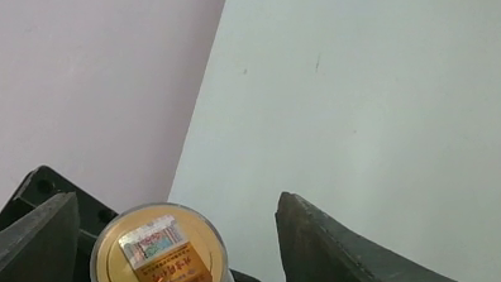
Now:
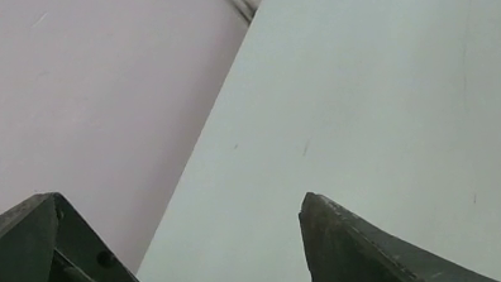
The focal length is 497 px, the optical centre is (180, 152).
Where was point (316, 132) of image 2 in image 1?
[327, 43]
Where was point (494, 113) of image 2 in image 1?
out of view
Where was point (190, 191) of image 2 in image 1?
[205, 126]
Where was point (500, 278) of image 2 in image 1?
out of view
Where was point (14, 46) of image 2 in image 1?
out of view
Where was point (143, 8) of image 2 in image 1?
out of view
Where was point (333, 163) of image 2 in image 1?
[348, 77]
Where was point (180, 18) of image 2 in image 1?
out of view
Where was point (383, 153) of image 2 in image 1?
[402, 58]
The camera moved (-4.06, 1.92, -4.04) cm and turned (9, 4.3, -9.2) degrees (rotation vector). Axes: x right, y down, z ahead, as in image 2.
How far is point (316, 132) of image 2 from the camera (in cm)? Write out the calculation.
Same point in image 1: (327, 43)
Lens distortion: small
With the camera's turn undone = (327, 43) rotated by (-9, -4.3, 9.2) degrees = (294, 145)
Shift in x = 294 - 316 = -22 px
Pixels from centre = 294 - 180 = 114 px
Depth = (focal length * move right - pixels from centre * move ahead) / shift = (497 * (-4.06) - 114 * (-4.04)) / (-22) = (-2017.82 - (-460.56)) / (-22) = -1557.26 / (-22) = 70.8 cm
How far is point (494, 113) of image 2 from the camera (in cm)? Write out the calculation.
Same point in image 1: out of view, so can't triangulate
Depth ≈ 52.1 cm
